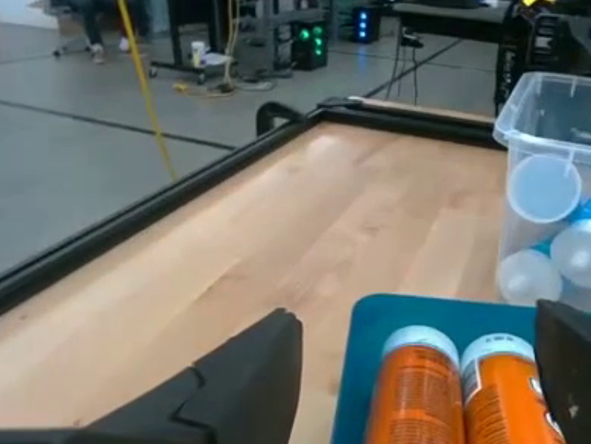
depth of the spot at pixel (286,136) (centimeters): 76.3
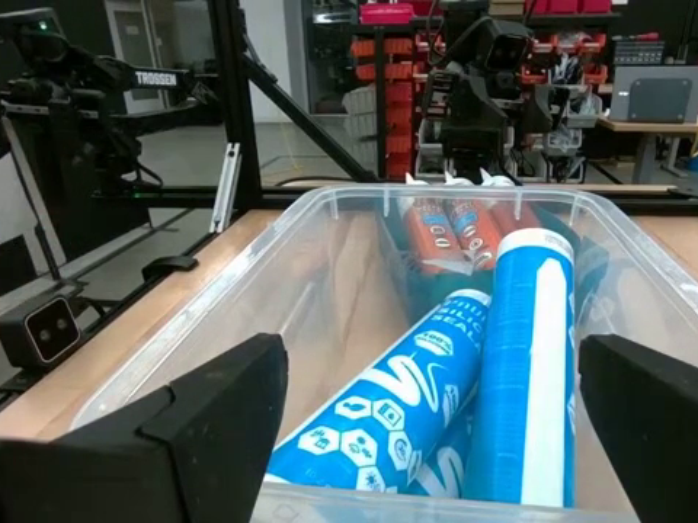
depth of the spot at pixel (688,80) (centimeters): 184.3
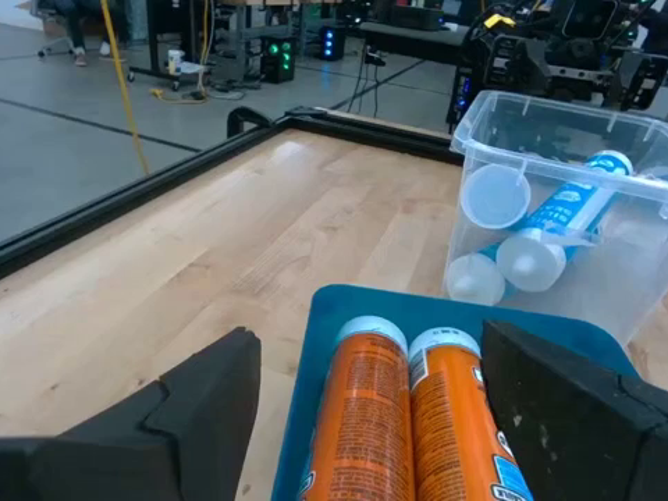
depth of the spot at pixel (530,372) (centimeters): 8.3
